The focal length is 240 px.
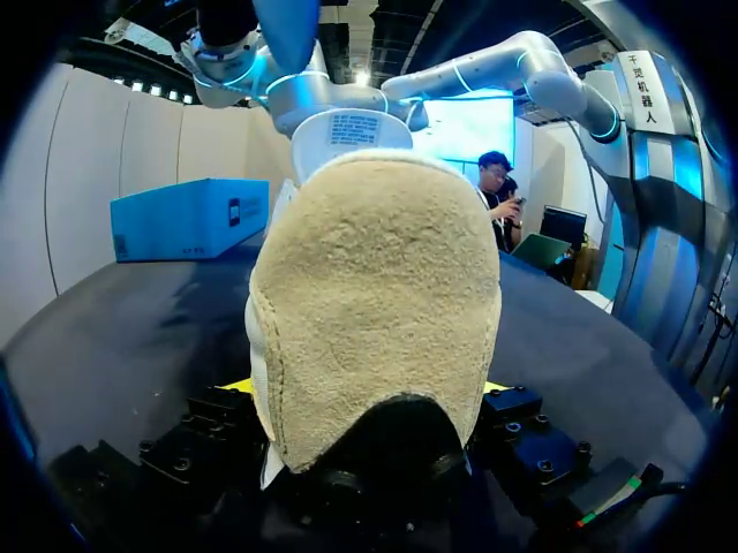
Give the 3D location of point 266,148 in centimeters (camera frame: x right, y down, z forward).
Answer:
(-109.5, -147.0, 222.0)

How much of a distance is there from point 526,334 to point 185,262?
1.684 ft

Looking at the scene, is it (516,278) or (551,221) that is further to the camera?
(551,221)

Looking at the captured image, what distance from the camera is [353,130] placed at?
0.434 feet

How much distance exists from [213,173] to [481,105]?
259.9 cm

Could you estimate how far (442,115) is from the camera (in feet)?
5.115

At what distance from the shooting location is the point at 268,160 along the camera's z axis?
2.282 metres

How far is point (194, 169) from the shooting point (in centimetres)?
184.6

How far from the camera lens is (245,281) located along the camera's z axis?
0.288m

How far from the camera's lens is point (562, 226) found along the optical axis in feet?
5.999

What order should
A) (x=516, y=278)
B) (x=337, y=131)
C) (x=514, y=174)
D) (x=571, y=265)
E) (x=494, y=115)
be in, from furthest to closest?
(x=514, y=174) > (x=571, y=265) > (x=494, y=115) > (x=516, y=278) > (x=337, y=131)

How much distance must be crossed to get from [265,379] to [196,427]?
33 millimetres

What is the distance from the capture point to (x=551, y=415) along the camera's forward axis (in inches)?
4.30

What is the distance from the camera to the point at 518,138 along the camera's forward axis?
1799 mm

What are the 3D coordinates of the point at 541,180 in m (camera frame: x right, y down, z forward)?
(1.937, -1.132, 2.021)

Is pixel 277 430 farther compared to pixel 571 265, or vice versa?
pixel 571 265

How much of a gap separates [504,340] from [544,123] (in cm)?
389.9

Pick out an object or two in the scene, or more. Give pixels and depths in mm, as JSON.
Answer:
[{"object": "shoe", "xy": [375, 312], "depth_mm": 54}]
